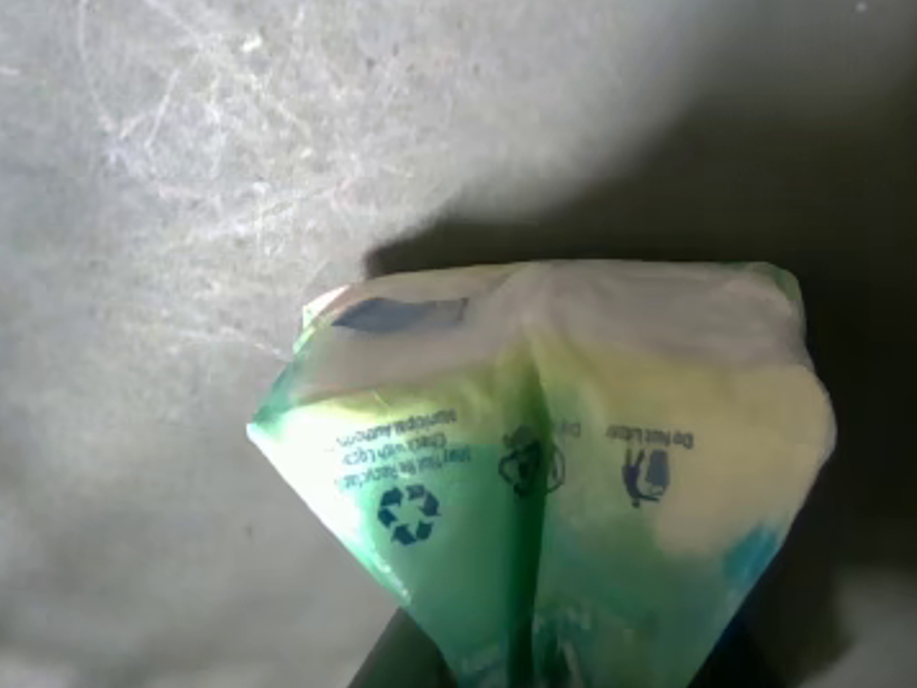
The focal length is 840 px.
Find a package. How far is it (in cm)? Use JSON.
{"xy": [543, 424], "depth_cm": 6.8}
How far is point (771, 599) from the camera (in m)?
0.109
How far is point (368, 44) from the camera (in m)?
0.081
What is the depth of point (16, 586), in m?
0.119
